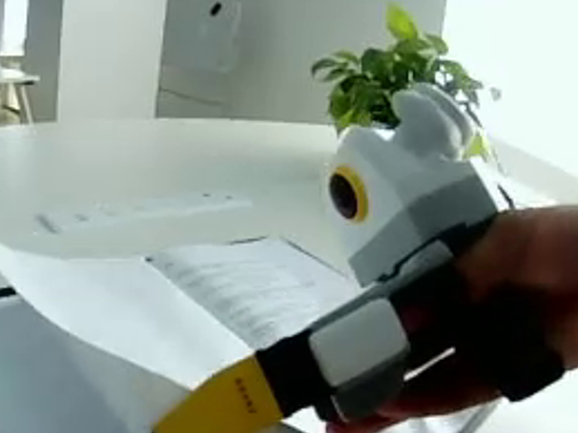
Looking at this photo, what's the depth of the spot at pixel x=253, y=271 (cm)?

Around 45.4 centimetres

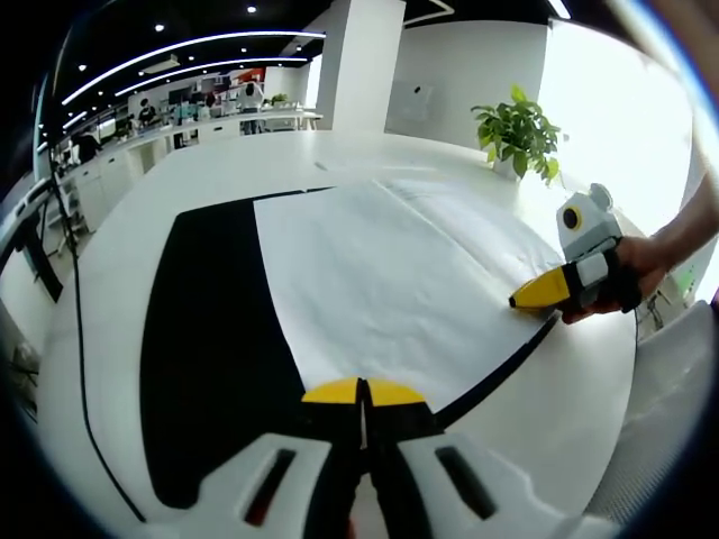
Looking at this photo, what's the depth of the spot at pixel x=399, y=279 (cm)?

Around 19.1 centimetres

